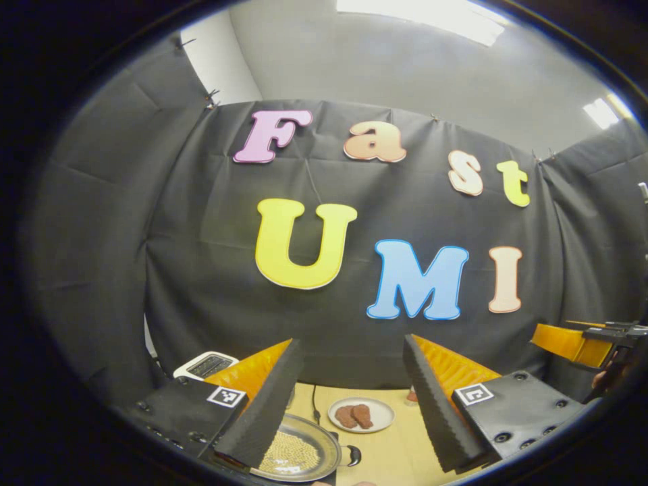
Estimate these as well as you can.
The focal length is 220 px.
### How far away from the viewer does point (241, 266) sit?
720 mm

### how far apart point (310, 367) and point (515, 171)
1369 mm

### Range to point (315, 185)?
747 mm

### Looking at this photo, what's the depth of point (526, 214)?
662 mm

### Measure how far point (315, 185) and point (526, 214) are from each other.
973 mm

### Can you estimate how far point (325, 343) is from point (241, 266)?
423 mm

### what is distance of point (244, 294) to the camera
710 mm

